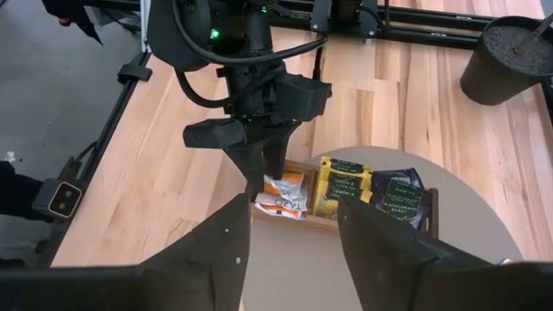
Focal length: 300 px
Between point (90,293) and point (164,167), the one that lies farther from the camera is point (164,167).
The depth of point (437,225) is 36 cm.
As far as I can tell, point (177,6) is 22 cm from the camera.
Point (0,278) and point (201,249) differ in depth, and the closer of them is point (0,278).
The estimated depth of point (21,221) from the camera is 128 cm.
Point (177,6) and point (0,278) are 24 cm apart.
